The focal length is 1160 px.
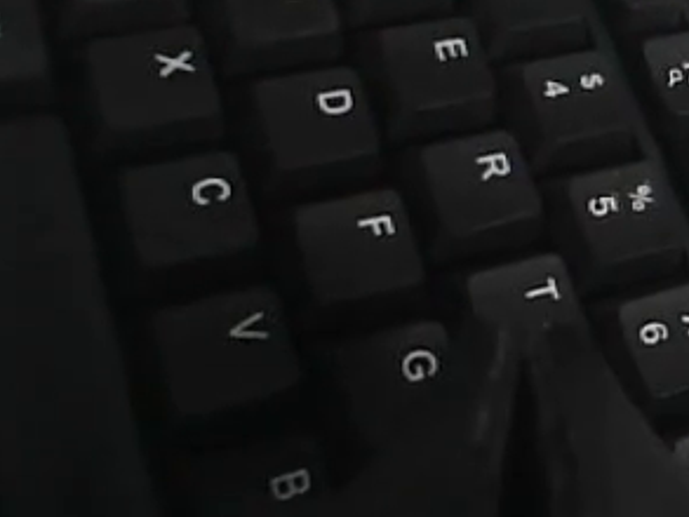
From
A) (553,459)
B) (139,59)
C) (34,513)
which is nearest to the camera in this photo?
(553,459)

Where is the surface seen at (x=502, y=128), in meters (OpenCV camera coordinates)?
(0.022, -0.018, 0.161)

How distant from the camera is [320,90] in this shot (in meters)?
0.16

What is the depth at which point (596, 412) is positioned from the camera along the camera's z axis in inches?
3.75

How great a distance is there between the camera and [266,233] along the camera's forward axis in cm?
14.9

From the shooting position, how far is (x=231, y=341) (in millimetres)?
141

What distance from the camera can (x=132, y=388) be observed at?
5.50 inches

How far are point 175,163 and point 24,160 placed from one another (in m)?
0.02

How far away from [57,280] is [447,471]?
69 millimetres

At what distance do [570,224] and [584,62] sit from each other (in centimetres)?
2.6

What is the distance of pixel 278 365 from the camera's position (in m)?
0.14

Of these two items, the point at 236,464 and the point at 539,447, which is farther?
the point at 236,464

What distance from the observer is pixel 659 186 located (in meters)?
0.16

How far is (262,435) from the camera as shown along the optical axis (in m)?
0.14

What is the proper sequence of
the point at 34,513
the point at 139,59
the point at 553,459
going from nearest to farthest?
the point at 553,459 < the point at 34,513 < the point at 139,59

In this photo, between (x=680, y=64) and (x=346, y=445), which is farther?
(x=680, y=64)

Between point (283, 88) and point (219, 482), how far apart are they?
51mm

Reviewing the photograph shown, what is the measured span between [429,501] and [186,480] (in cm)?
5.8

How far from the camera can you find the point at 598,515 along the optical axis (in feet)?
0.26

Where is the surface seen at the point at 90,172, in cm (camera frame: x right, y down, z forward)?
(-3.1, -1.1, 14.9)

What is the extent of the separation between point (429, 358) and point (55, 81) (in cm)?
5.9

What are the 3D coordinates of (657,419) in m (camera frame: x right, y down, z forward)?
(0.040, 0.021, 0.149)

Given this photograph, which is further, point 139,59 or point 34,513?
point 139,59
